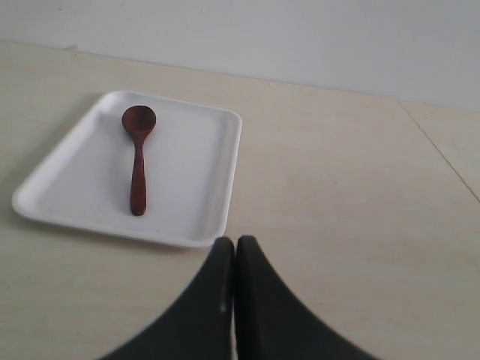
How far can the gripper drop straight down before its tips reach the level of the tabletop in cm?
17.0 cm
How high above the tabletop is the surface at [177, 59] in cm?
1.5 cm
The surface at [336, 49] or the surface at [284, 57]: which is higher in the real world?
The surface at [336, 49]
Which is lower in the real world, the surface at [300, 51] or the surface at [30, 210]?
The surface at [30, 210]
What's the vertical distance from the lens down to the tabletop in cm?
26.5 cm
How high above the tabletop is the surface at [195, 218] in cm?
0.0 cm
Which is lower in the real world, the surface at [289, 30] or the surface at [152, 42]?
The surface at [152, 42]
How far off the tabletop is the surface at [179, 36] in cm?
5.6 cm
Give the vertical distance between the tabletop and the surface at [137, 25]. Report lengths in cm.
6.3 cm
